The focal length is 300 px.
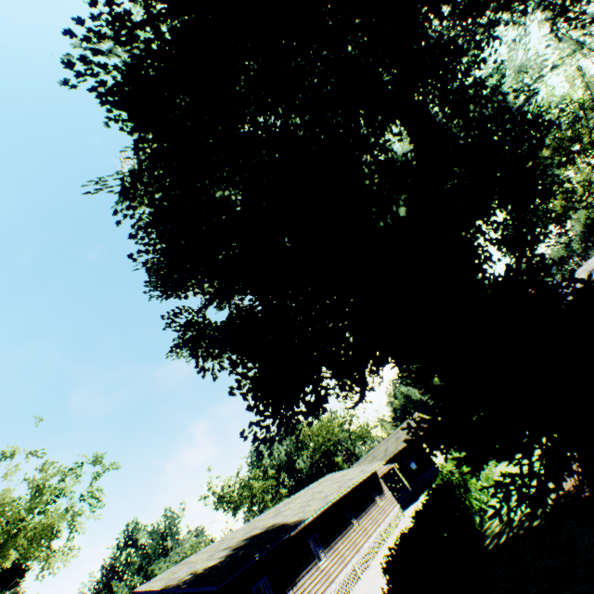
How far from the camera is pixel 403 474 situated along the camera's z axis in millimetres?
35719

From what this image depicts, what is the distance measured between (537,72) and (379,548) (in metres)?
32.5

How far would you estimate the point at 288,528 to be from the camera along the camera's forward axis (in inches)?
691

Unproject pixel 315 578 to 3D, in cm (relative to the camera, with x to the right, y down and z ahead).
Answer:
(105, 1635, 1723)

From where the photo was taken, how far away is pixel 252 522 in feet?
71.8

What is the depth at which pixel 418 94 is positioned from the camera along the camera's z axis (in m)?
15.7

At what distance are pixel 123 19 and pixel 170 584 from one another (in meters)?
24.1

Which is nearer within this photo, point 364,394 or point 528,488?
point 528,488

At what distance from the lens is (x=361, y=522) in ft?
75.7

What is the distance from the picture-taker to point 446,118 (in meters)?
15.1

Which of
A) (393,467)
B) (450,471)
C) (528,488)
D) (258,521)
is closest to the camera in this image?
(528,488)

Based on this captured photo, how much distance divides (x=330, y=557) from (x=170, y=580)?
9.63 metres

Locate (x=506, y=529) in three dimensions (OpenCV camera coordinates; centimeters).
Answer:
(805, 894, 1142)

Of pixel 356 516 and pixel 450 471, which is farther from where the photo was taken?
pixel 356 516

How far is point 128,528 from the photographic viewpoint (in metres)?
76.6

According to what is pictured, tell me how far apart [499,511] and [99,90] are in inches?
923

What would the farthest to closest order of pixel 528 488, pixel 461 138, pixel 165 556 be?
pixel 165 556
pixel 461 138
pixel 528 488

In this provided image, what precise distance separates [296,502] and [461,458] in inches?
741

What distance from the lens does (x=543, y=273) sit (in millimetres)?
9242

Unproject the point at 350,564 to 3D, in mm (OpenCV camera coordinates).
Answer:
(3479, 17454, 19359)

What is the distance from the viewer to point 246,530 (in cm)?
2038

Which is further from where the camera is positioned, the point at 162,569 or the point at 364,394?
the point at 162,569

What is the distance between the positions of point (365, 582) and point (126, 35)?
94.9 ft
